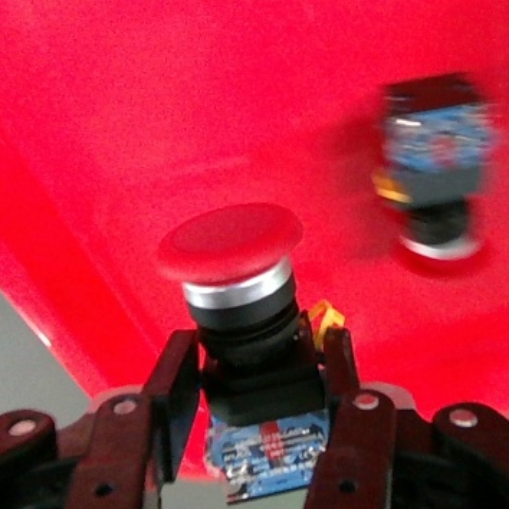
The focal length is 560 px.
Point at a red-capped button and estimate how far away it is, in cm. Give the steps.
Position in the image: (229, 243)
Edges: (159, 256), (300, 230)
Size in the image = sqrt((300 - 159)**2 + (256 - 230)**2) = 143 px
Real size ~ 3.6 cm
Distance = focal length * real size / size in the image = 560 * 3.6 / 143 = 14.1 cm
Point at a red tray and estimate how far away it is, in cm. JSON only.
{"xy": [111, 32], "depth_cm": 19.8}
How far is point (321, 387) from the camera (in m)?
0.14
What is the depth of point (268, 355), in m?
0.14
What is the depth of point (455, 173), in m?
0.20
